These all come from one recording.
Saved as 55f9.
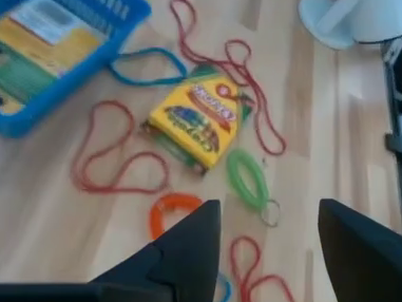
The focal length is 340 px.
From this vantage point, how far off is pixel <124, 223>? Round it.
26 centimetres or so.
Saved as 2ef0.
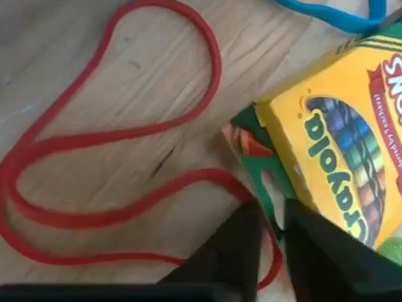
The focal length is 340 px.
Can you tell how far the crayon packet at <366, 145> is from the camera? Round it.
It's roughly 11 centimetres from the lens.
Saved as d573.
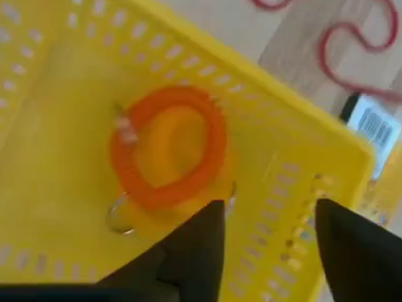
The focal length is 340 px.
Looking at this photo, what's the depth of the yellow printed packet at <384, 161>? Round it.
Its depth is about 21 centimetres.
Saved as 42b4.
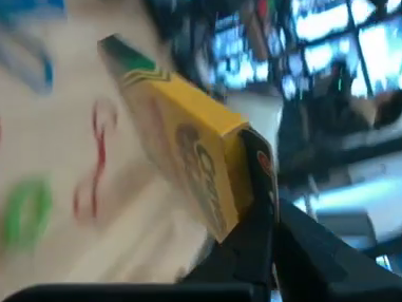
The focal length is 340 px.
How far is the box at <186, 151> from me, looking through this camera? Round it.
Somewhere near 12 centimetres.
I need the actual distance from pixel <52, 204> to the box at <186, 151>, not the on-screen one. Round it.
~24 centimetres
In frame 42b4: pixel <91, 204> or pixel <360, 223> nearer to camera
The nearer one is pixel <91, 204>.
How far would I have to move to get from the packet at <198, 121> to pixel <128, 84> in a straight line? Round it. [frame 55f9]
roughly 7 centimetres
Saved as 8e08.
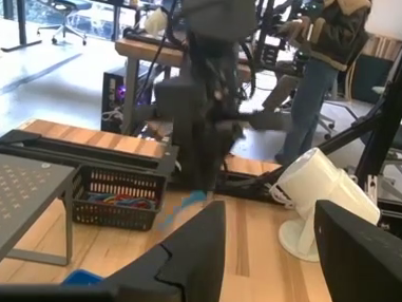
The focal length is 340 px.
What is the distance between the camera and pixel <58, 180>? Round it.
Approximately 40 centimetres.
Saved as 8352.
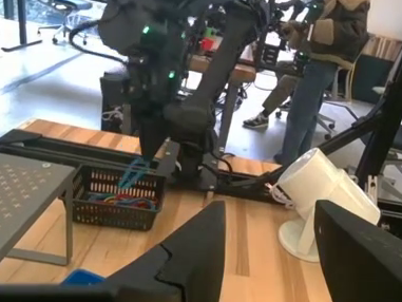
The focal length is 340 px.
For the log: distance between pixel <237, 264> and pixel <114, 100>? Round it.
Around 213 centimetres.
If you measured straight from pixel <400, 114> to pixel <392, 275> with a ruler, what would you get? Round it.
I get 64 centimetres.
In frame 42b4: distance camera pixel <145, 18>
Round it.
Looks like 62 centimetres.
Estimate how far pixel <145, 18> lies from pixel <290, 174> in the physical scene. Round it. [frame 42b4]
Around 39 centimetres, point to point.
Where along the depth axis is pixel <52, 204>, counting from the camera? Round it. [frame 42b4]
Its depth is about 33 centimetres.
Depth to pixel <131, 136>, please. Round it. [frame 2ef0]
9 centimetres or so.
